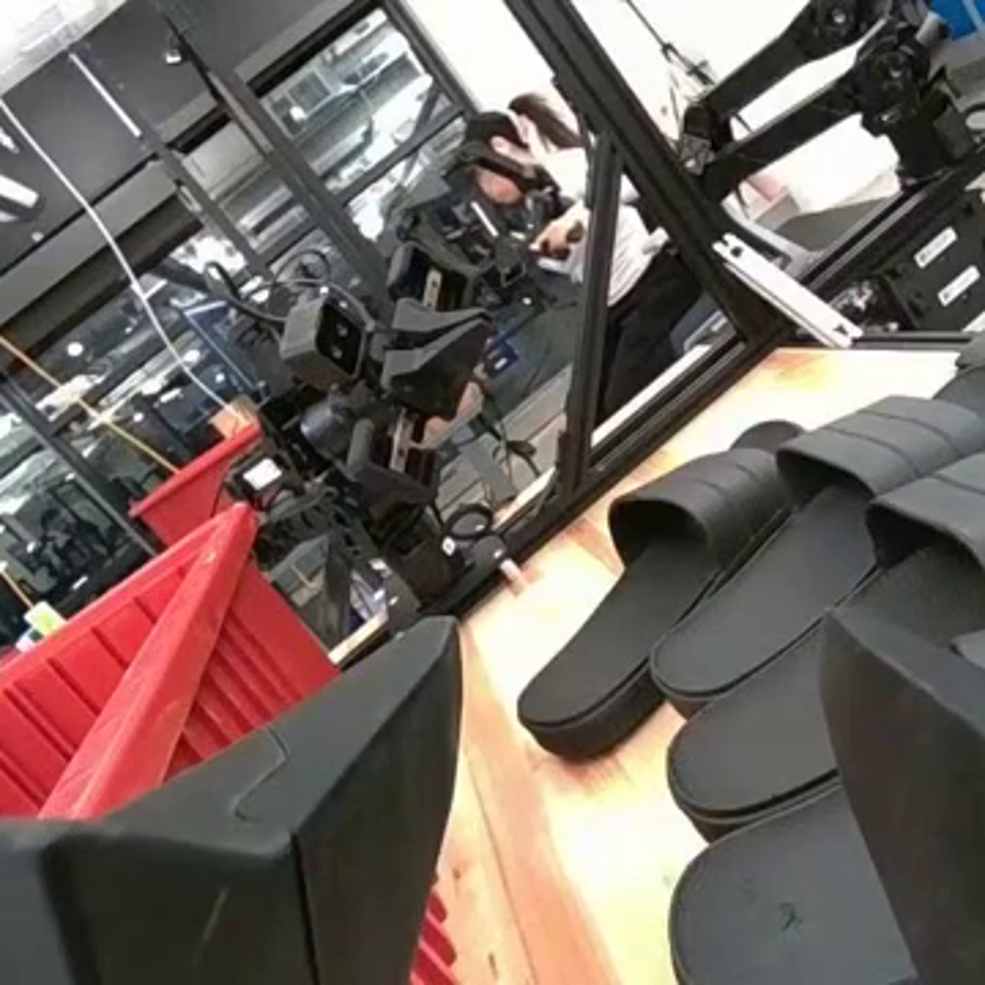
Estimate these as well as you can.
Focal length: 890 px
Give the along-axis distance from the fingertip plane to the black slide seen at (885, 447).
30.4 centimetres
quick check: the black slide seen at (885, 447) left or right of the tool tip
right
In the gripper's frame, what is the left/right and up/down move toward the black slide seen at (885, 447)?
right by 13.8 centimetres and down by 6.3 centimetres
